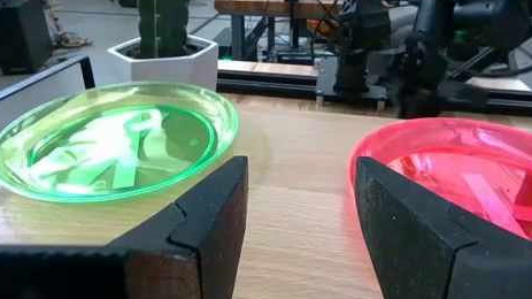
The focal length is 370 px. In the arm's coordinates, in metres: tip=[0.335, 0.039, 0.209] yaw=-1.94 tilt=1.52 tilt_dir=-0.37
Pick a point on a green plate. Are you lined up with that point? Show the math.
Green plate: pixel (115, 143)
Going straight down, the gripper lands: below the picture
Gap right in the picture ≈ -0.126 m
Gap up in the picture ≈ 0.149 m
Picture right, in the arm's axes = (cos(yaw), sin(yaw)) = (cos(-1.94), sin(-1.94)) = (-0.361, -0.933)
Picture up, in the arm's axes = (-sin(yaw), cos(yaw)) = (0.933, -0.361)
Move = gap right × picture right + gap up × picture up = -0.126 × (-0.361, -0.933) + 0.149 × (0.933, -0.361) = (0.185, 0.064) m
Target = tip + move = (0.335, 0.039) + (0.185, 0.064) = (0.520, 0.103) m
Length of the move = √(0.185² + 0.064²) = 0.196 m
Lined up (within 0.02 m)? 0.196 ≥ 0.02, so no
